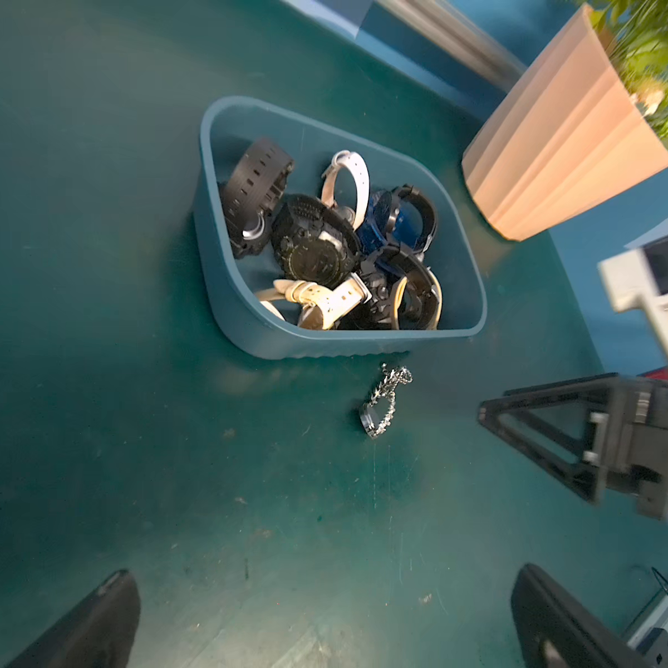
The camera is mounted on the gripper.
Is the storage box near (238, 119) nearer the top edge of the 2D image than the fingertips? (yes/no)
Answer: Yes.
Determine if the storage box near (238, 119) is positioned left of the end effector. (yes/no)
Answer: Yes.
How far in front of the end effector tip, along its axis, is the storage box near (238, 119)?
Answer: 0.217 meters.
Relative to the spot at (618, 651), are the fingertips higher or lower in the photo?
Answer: Higher.
